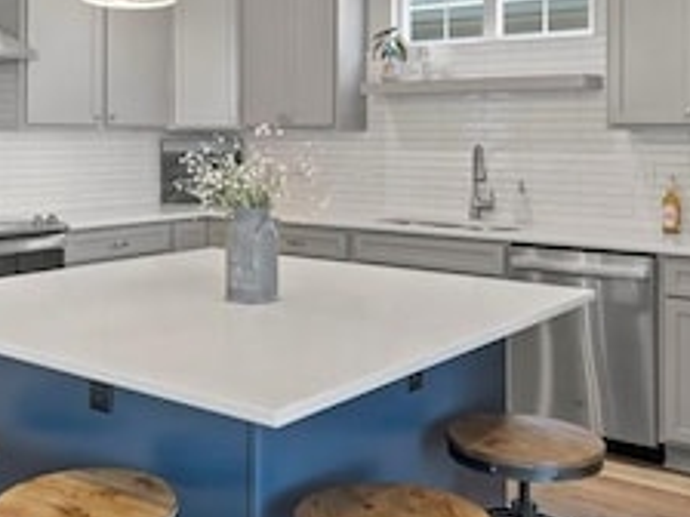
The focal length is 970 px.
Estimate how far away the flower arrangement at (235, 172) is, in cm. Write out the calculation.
Edge pixels: (170, 181), (315, 174)
True size ≈ 41.7 cm
Size in the image = sqrt((315 - 170)^2 + (181 - 174)^2) = 145 px
Depth = focal length * true size / size in the image = 970 * 41.7 / 145 = 279.0 cm
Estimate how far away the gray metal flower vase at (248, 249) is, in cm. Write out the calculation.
Edge pixels: (251, 207), (251, 304)
True size ≈ 28.2 cm
Size in the image = 304 - 207 = 97 px
Depth = focal length * true size / size in the image = 970 * 28.2 / 97 = 282.0 cm
